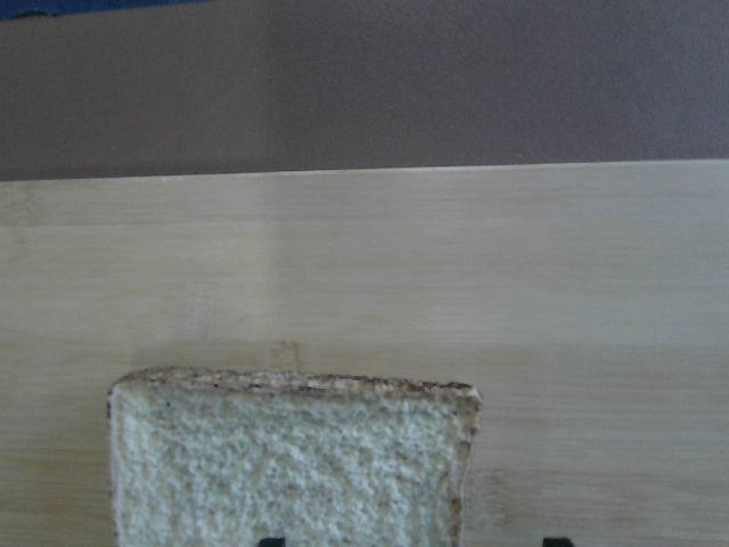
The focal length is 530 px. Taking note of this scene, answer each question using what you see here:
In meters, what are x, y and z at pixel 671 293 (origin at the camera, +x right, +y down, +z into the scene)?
(0.091, 0.006, 0.157)

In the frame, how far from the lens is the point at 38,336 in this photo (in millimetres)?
177

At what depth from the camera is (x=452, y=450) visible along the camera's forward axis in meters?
0.15

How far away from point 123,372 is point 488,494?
0.12 m

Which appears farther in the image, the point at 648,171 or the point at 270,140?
the point at 270,140

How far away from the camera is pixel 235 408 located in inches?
6.31

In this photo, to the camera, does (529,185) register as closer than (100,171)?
Yes

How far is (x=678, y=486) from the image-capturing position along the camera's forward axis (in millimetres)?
157

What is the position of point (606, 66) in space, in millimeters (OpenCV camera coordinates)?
(77, -66, 168)

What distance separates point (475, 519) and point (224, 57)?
174mm

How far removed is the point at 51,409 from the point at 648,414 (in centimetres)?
19.1

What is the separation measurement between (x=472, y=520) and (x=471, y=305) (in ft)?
0.22

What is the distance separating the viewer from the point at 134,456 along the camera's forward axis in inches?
6.35

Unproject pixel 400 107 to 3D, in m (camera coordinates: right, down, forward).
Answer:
(0.011, -0.055, 0.176)

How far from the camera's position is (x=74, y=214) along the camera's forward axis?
0.579ft

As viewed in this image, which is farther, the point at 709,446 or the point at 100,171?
the point at 100,171

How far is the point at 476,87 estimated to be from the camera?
17.3cm

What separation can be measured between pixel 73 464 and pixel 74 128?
0.386 feet

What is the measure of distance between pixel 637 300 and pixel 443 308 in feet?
0.19

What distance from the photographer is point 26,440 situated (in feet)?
0.58

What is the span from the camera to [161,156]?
0.19 m
